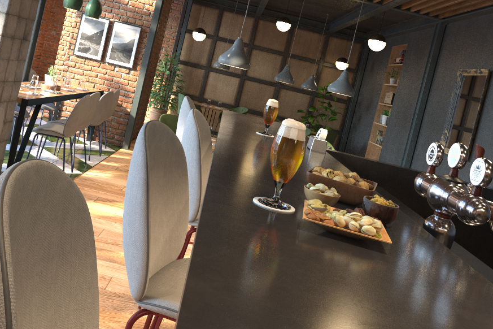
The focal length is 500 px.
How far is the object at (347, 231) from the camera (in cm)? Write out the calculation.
Endpoints: (303, 211), (391, 241)
True span ≈ 19.3 cm
Span in pixels = √((391 − 303)² + (241 − 211)²) = 93 px
Depth = focal length × true span ÷ span in pixels = 500 × 19.3 ÷ 93 = 103.8 cm
